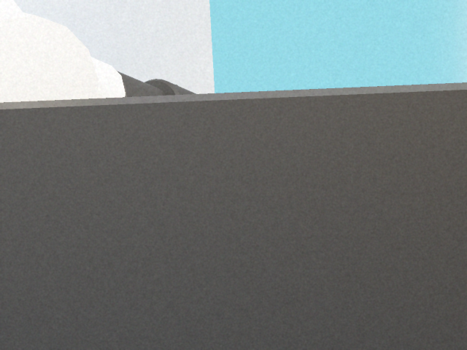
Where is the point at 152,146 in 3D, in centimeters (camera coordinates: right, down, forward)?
(-4.3, -1.5, 47.4)

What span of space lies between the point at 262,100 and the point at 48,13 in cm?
493.5

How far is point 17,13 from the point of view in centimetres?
54.4

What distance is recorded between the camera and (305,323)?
0.499m

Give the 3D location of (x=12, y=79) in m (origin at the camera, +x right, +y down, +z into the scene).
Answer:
(-0.130, -0.056, 0.526)

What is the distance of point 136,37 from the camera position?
19.120 ft

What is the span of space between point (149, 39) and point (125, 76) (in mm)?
5398

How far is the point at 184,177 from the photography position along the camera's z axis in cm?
47.8

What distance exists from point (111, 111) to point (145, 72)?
553.3cm

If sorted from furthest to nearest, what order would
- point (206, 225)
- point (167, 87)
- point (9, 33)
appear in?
point (167, 87), point (9, 33), point (206, 225)

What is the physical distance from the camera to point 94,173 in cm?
47.9

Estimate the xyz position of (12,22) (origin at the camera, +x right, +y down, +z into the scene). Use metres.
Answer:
(-0.129, -0.089, 0.518)

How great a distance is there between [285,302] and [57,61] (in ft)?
0.651

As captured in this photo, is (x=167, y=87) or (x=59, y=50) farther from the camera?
(x=167, y=87)

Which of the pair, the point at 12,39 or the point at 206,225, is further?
the point at 12,39

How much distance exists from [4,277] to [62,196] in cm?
6.0

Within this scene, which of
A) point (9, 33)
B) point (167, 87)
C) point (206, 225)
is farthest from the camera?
point (167, 87)

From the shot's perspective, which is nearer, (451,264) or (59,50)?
(451,264)

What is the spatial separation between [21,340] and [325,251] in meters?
0.181

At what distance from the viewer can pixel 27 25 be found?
0.523m

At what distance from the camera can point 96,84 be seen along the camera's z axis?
0.551 metres

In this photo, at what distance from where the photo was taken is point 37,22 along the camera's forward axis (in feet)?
1.723

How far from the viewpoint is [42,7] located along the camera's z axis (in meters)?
5.150
